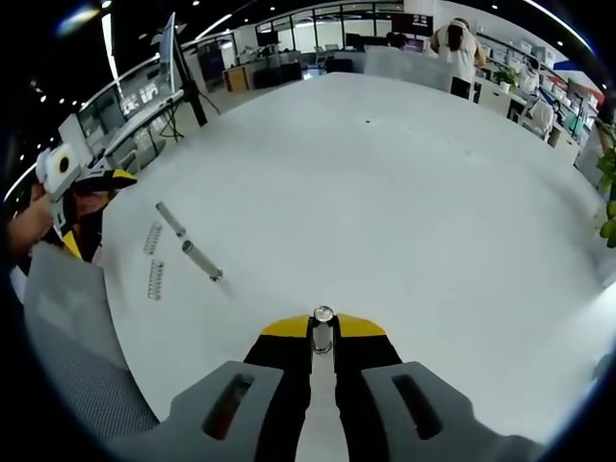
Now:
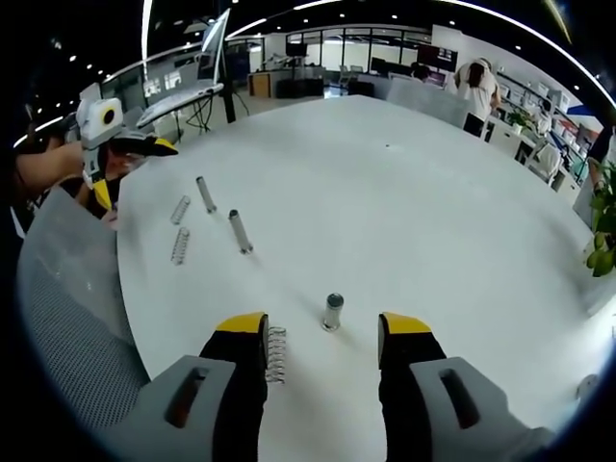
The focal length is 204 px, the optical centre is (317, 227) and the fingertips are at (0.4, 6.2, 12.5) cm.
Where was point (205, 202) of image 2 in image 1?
[173, 227]
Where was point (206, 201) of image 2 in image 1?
[173, 226]
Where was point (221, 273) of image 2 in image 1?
[197, 305]
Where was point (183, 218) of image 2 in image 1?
[156, 247]
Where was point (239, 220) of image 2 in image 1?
[197, 250]
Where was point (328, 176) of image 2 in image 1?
[304, 169]
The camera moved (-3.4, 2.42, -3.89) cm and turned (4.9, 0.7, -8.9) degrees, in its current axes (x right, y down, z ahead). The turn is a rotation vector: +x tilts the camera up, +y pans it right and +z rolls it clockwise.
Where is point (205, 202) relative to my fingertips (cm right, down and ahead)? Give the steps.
Same point in image 1: (173, 227)
Lens distortion: too large to triangulate
Depth by eye: about 26.3 cm
Right of the camera: about -16.2 cm
Down from the camera: about -3.6 cm
Offset = (right, down, depth) - fingertips = (-16.2, -3.6, 26.3) - (0.4, 6.2, 12.5) = (-16.6, -9.8, 13.8) cm
If I closed now, would that point be between the fingertips? no
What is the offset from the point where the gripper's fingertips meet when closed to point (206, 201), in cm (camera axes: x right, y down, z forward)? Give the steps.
Same point in image 1: (173, 226)
Lens distortion: too large to triangulate
Depth by eye: about 26.2 cm
Right of the camera: about -15.9 cm
Down from the camera: about -3.7 cm
Offset = (right, down, depth) - fingertips = (-15.9, -3.7, 26.2) - (0.4, 6.2, 12.5) = (-16.3, -9.9, 13.7) cm
If I closed now, would that point be between the fingertips? no
